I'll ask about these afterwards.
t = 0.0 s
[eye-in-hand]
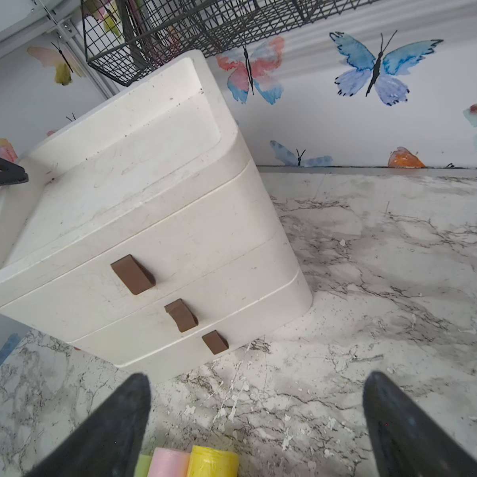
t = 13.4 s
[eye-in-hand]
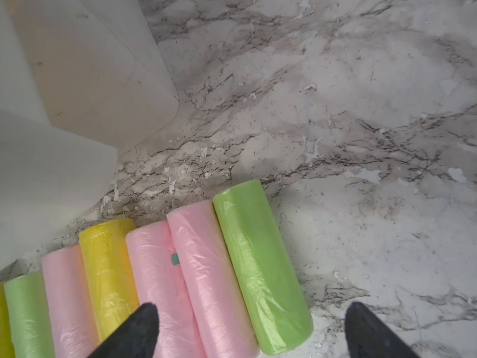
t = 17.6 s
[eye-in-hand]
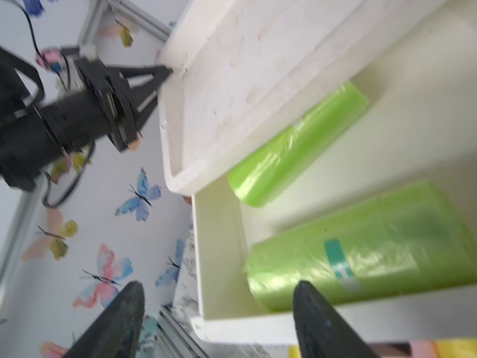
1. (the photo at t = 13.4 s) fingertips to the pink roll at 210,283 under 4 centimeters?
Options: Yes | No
No
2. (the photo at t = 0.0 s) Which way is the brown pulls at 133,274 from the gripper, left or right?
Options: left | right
left
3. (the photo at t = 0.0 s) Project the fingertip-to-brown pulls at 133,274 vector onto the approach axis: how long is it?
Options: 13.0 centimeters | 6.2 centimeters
13.0 centimeters
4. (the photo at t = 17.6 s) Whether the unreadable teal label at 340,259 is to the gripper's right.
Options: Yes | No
Yes
